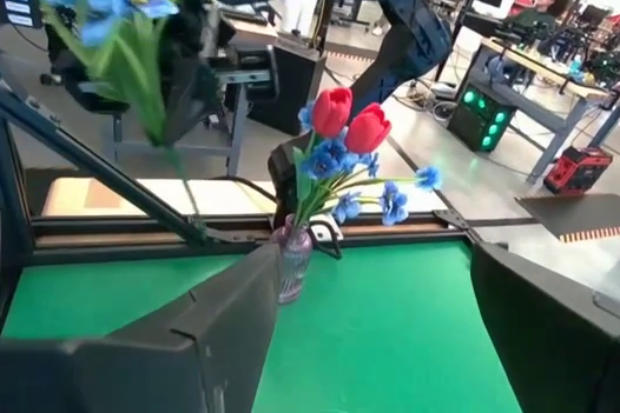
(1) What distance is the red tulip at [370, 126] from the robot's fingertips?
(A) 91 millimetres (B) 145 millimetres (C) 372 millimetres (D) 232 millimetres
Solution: D
